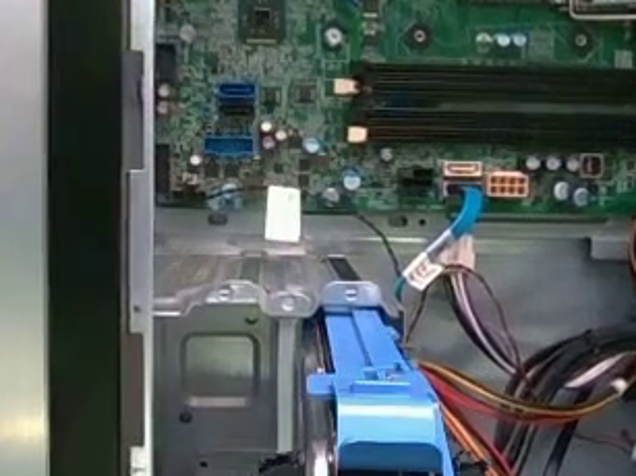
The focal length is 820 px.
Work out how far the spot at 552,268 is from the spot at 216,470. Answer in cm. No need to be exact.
About 19 centimetres.
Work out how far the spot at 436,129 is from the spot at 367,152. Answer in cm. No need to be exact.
About 3 centimetres.
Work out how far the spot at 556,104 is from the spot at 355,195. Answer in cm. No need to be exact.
About 10 centimetres.
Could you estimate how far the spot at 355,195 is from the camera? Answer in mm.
Roughly 373 millimetres from the viewpoint.
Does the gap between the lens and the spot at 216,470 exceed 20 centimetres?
yes
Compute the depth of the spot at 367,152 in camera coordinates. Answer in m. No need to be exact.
Looks like 0.37 metres.
